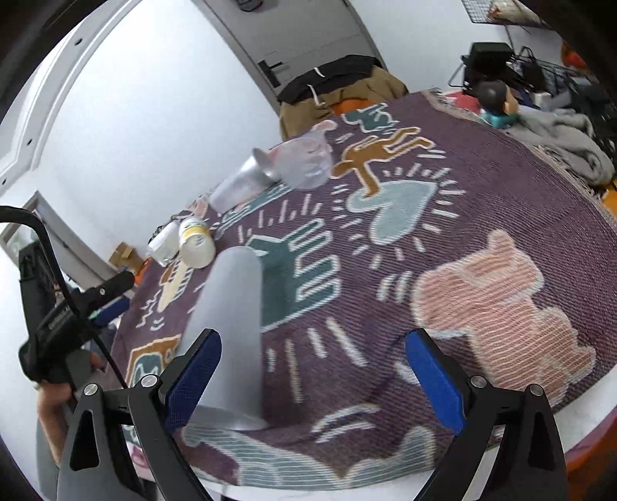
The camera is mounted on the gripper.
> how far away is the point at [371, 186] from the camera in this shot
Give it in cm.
Close to 29.5 cm.
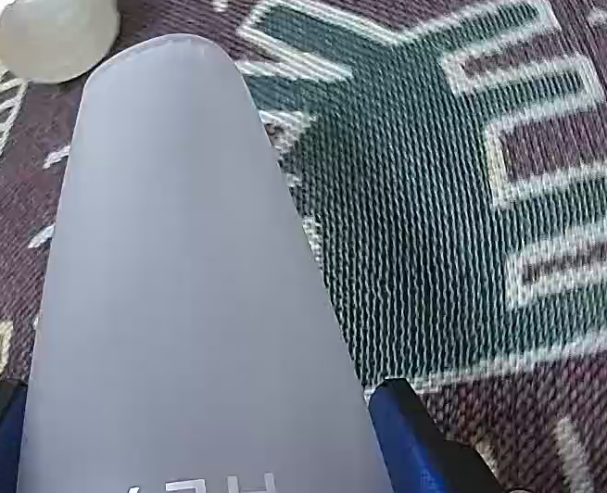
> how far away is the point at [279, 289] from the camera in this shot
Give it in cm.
Close to 11.0 cm.
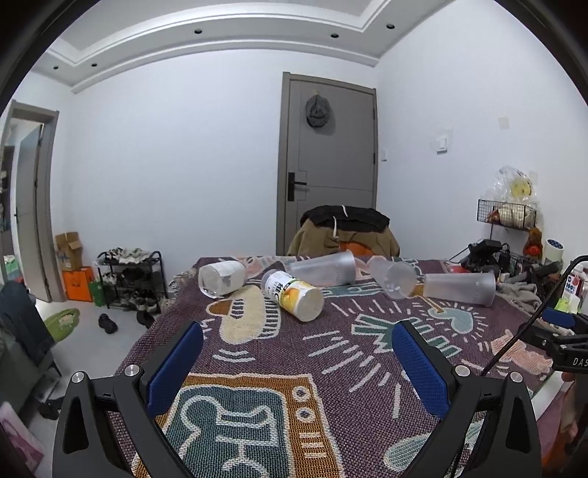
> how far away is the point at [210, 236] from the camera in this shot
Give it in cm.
Close to 177.5 cm.
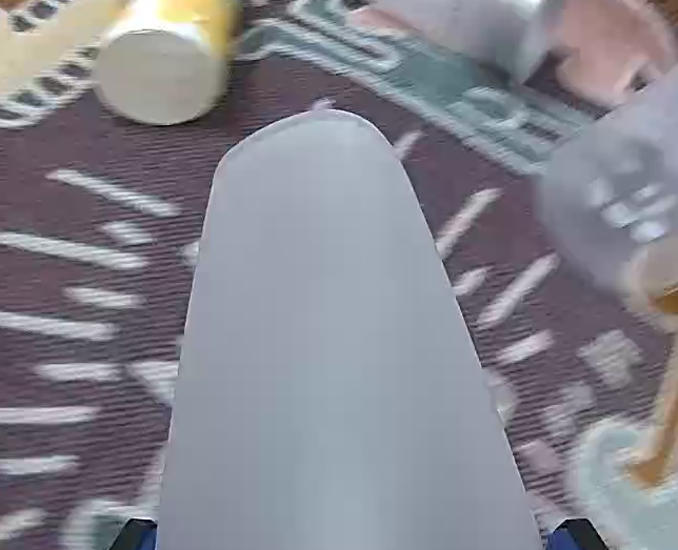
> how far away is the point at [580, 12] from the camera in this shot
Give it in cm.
Close to 38.9 cm.
